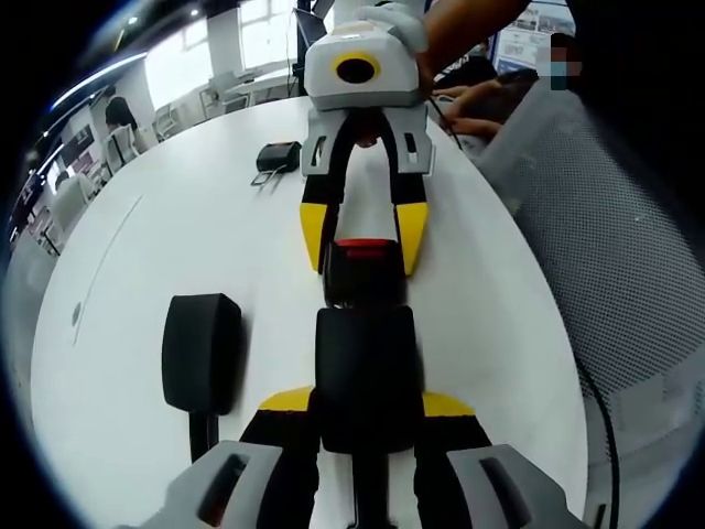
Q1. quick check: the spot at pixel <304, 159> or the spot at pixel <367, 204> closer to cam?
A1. The spot at pixel <304, 159>

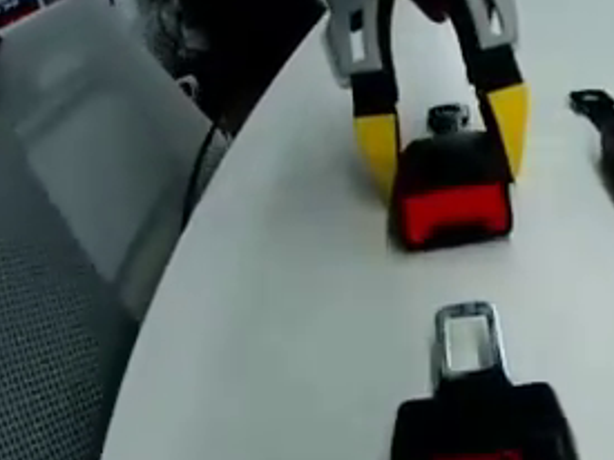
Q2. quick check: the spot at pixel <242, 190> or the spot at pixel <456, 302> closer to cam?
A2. The spot at pixel <456, 302>

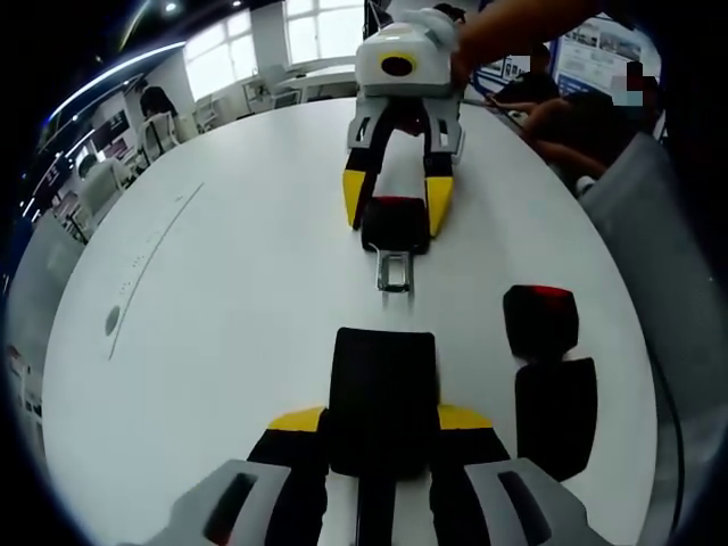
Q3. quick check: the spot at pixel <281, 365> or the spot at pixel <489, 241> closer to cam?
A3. The spot at pixel <281, 365>

